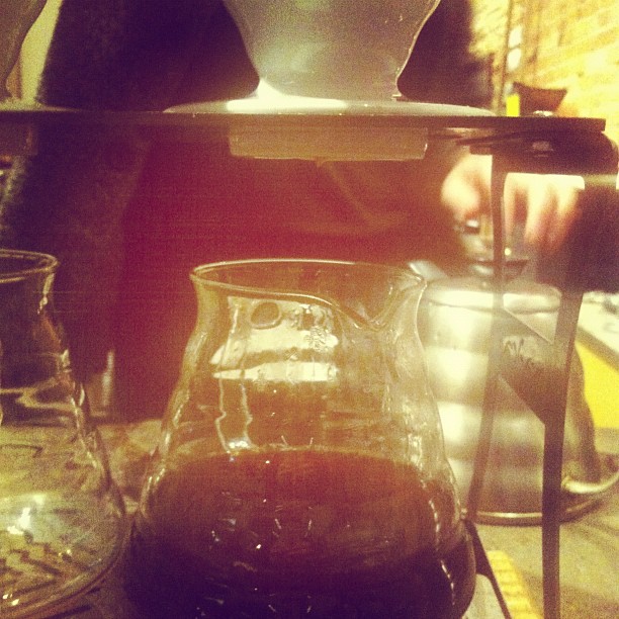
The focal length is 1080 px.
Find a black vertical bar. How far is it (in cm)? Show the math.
Position in the image: (494, 343)
Endpoints: (472, 519), (500, 158)
Apparent size = sqrt((500 - 472)**2 + (519 - 158)**2) = 362 px
Actual size ~ 19.4 cm
Depth = focal length * actual size / apparent size = 1080 * 19.4 / 362 = 57.9 cm
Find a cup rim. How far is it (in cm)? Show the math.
Position in the image: (255, 262)
Endpoints: (192, 270), (421, 276)
Apparent size = sqrt((421 - 192)**2 + (276 - 270)**2) = 229 px
Actual size ~ 8.5 cm
Depth = focal length * actual size / apparent size = 1080 * 8.5 / 229 = 40.1 cm
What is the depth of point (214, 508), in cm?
38.5
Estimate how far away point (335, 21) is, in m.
0.398
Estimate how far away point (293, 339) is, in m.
0.402
